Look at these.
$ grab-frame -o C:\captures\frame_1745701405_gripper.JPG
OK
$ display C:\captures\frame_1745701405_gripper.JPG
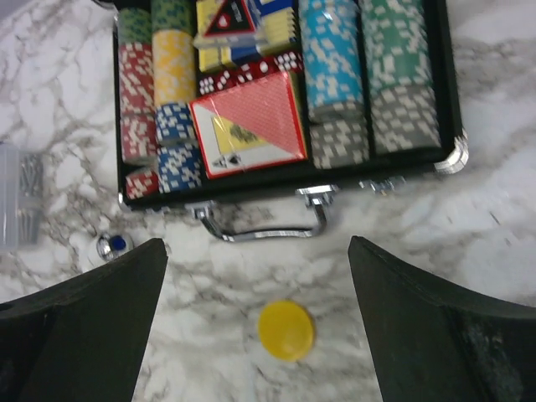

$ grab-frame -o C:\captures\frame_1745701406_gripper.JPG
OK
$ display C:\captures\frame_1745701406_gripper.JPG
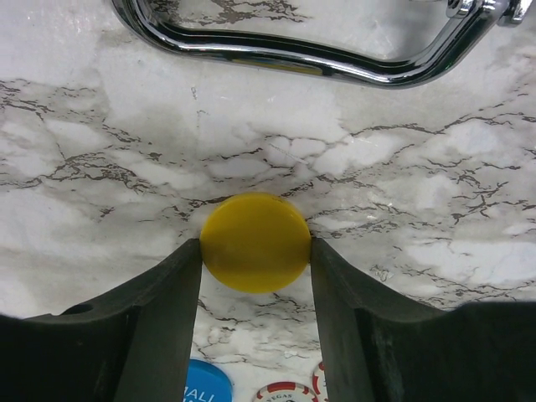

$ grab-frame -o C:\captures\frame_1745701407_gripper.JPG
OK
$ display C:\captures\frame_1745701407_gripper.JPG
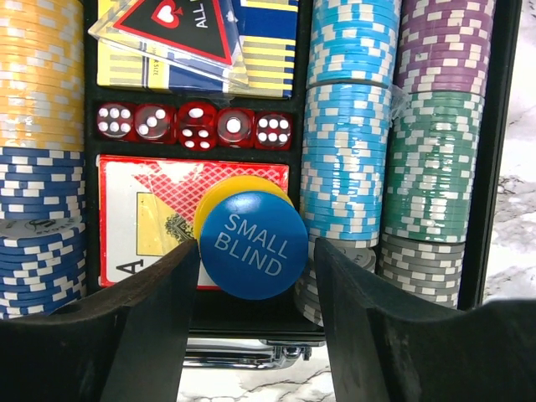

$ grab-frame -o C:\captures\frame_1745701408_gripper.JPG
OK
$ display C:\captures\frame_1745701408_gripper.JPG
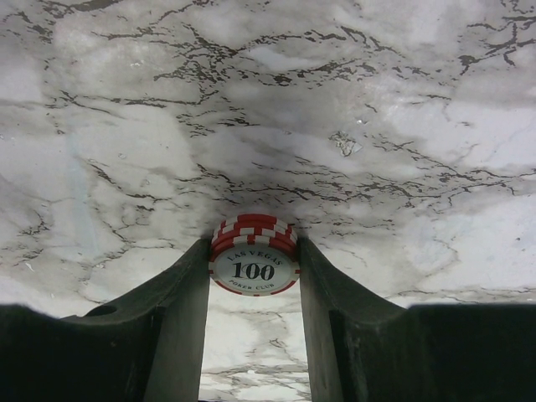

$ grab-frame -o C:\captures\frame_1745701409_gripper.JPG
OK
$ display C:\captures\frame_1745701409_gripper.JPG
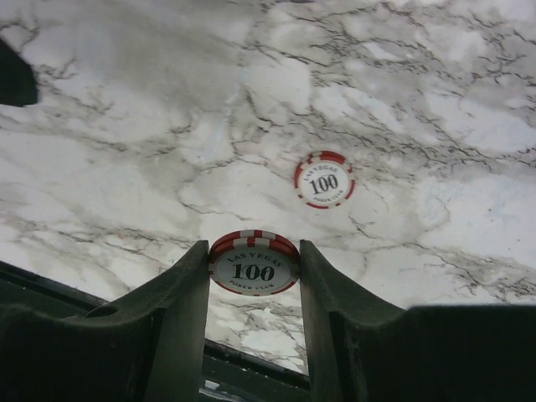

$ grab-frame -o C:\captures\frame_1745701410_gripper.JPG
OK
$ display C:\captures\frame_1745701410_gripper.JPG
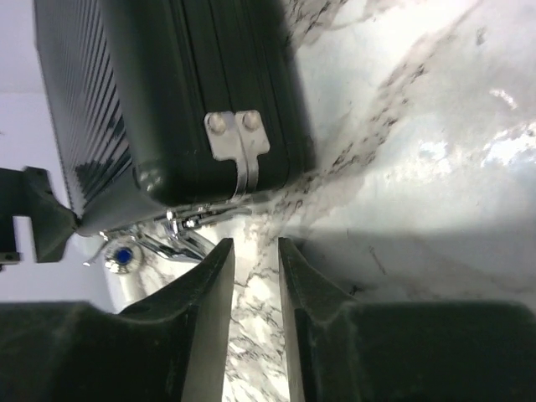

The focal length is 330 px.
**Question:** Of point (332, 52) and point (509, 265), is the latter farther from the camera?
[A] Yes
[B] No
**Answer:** [B] No

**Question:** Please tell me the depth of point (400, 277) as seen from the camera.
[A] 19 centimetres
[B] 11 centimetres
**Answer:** [B] 11 centimetres

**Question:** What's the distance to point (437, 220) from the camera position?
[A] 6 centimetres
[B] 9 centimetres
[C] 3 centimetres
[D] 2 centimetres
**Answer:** [B] 9 centimetres

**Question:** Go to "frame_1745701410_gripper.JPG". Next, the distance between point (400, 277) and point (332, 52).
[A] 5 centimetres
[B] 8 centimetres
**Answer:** [B] 8 centimetres

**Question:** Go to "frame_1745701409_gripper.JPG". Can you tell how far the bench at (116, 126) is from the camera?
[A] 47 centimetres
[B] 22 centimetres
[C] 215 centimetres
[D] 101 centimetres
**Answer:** [B] 22 centimetres

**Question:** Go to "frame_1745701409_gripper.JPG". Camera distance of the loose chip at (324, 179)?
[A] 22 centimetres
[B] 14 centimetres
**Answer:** [A] 22 centimetres

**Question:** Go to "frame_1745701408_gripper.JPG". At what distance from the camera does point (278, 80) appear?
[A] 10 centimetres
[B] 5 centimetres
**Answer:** [A] 10 centimetres

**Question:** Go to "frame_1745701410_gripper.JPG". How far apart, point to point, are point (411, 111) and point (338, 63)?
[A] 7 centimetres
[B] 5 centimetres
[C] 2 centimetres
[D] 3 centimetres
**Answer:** [D] 3 centimetres

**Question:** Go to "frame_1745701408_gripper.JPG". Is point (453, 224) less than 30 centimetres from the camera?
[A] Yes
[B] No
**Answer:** [A] Yes

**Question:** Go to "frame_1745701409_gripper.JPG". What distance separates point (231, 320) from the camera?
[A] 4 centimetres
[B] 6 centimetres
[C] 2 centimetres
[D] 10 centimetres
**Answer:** [B] 6 centimetres

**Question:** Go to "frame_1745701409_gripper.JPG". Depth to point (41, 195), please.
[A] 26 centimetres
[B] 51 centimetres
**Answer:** [A] 26 centimetres

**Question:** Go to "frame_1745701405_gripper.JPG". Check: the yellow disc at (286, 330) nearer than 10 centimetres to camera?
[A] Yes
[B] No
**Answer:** [B] No

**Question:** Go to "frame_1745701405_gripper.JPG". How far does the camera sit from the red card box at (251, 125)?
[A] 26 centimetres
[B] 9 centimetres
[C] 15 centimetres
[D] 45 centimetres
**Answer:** [A] 26 centimetres

